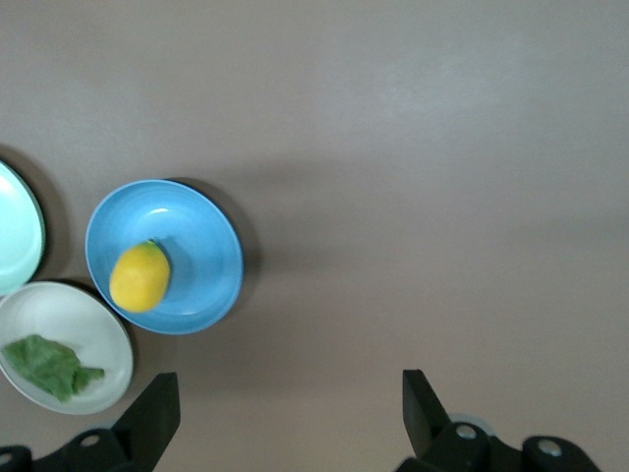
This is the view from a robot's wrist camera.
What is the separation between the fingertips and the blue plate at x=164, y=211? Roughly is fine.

Around 36 centimeters.

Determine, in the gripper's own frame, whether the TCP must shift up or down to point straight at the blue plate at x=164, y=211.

Up.

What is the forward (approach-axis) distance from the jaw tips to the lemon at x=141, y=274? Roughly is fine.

Around 27 centimeters.

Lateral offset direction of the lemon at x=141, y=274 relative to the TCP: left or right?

Left.

